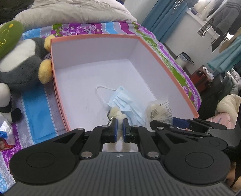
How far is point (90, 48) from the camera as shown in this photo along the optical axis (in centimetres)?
31.7

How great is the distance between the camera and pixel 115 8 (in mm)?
693

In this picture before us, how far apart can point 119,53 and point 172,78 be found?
0.689 feet

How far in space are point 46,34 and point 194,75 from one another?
1681mm

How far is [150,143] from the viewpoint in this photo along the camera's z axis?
71 mm

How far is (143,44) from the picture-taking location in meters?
0.369

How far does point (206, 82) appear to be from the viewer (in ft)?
3.955

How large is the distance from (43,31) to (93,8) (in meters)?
0.347

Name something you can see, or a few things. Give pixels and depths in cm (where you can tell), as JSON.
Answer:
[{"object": "tissue pack", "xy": [5, 134]}, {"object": "blue face mask", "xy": [123, 99], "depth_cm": 31.5}, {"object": "orange box", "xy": [53, 63]}, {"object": "green plush", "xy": [9, 36]}, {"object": "small cream plush keychain", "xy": [116, 112], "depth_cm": 16.6}]

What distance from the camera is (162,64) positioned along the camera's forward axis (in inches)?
12.91

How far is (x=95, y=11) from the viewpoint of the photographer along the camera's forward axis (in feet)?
1.637

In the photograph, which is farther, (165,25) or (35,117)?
(165,25)

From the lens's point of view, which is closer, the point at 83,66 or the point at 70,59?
the point at 70,59

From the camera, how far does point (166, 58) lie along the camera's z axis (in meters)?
0.608

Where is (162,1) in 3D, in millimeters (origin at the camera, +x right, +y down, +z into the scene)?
(786, -1751, 1480)

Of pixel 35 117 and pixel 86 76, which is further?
pixel 86 76

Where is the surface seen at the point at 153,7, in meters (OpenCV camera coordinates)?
(0.642, -1.705, 1.644)

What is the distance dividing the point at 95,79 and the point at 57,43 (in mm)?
162
